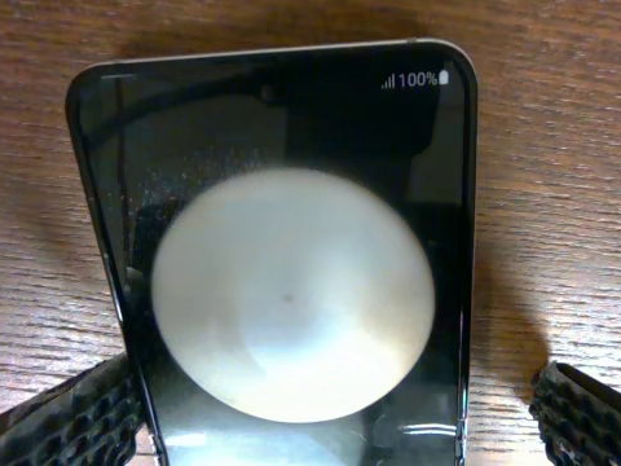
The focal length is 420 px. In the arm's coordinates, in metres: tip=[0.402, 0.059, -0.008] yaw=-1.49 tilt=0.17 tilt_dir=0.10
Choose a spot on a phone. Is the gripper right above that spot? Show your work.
Phone: at (351, 110)
Where the gripper would land: (346, 382)
Offset right in the image ≈ 0.001 m
Offset up in the image ≈ 0.058 m
Image right, in the arm's axes = (cos(yaw), sin(yaw)) = (cos(-1.49), sin(-1.49)) = (0.081, -0.997)
Image up, in the arm's axes = (-sin(yaw), cos(yaw)) = (0.997, 0.081)
Move = offset right × image right + offset up × image up = 0.001 × (0.081, -0.997) + 0.058 × (0.997, 0.081) = (0.058, 0.004) m
Goal = tip + move = (0.402, 0.059) + (0.058, 0.004) = (0.460, 0.063) m
Distance to move = √(0.058² + 0.004²) = 0.058 m
Lined up (within 0.02 m)? 0.058 ≥ 0.02, so no
